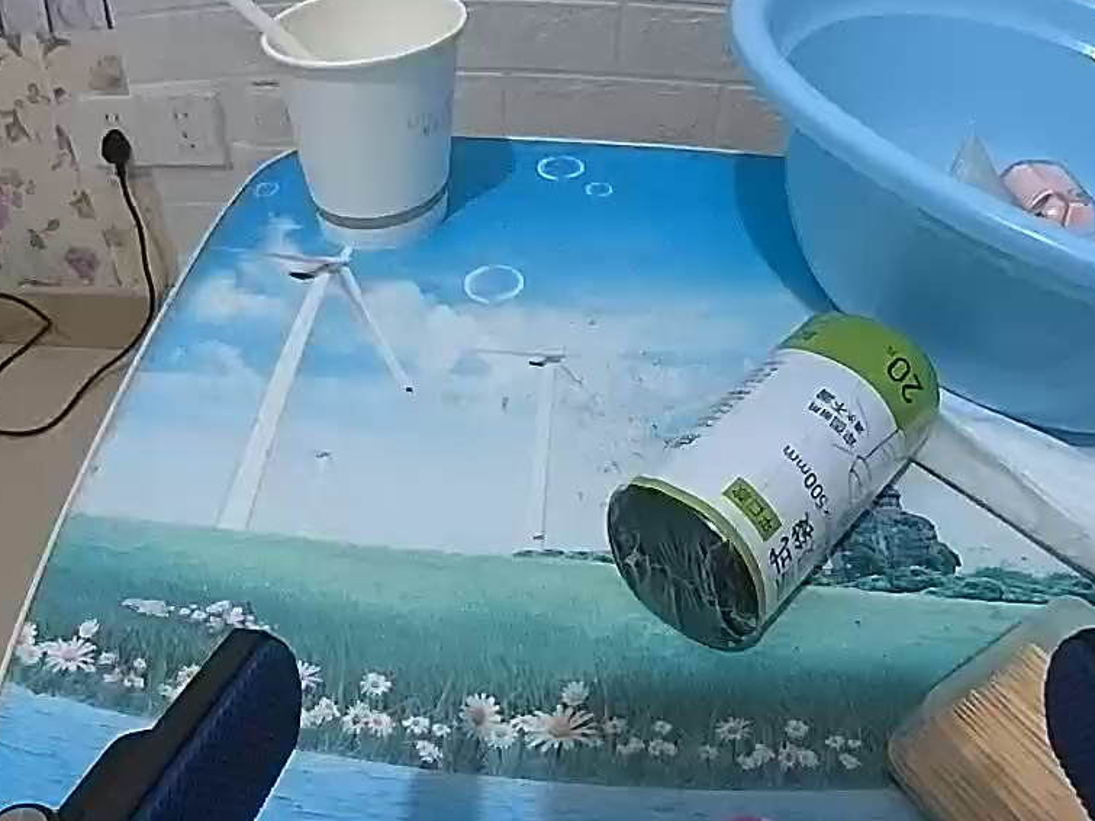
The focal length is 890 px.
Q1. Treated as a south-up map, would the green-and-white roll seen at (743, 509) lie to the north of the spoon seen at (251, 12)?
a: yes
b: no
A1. a

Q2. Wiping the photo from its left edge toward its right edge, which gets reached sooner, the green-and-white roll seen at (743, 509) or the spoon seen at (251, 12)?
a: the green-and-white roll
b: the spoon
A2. b

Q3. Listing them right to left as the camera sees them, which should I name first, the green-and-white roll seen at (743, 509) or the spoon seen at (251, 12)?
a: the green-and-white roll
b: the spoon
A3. a

